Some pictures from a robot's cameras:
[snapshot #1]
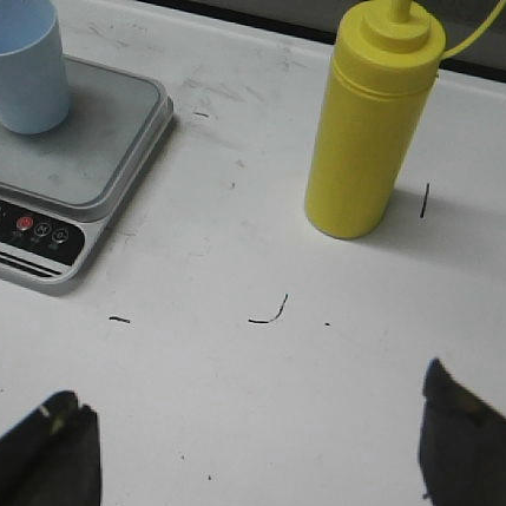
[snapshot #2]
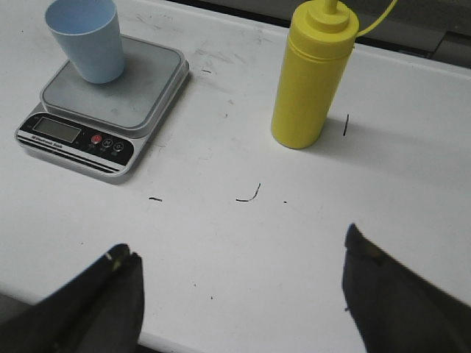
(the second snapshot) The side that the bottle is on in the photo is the right.
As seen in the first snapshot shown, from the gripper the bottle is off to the right.
